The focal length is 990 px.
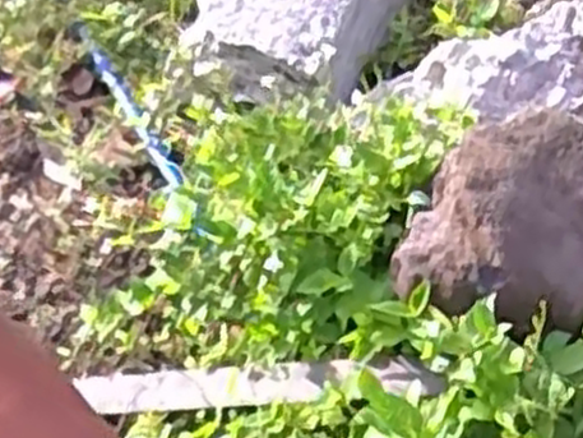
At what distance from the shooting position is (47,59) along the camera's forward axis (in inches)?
66.95

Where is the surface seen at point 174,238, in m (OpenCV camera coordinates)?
(-0.140, 0.023, 1.313)

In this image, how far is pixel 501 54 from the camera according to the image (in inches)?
48.67

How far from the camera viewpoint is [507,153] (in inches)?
39.84

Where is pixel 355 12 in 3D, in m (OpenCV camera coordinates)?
(0.090, -0.284, 1.357)

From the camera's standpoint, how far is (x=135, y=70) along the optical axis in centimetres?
158.3

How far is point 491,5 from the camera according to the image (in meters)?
1.297

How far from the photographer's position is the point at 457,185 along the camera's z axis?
0.979 metres

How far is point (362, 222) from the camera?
108.1 cm

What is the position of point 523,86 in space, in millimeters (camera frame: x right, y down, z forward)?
(294, -168, 1217)

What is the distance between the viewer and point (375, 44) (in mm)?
1428

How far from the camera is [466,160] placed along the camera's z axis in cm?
100.3
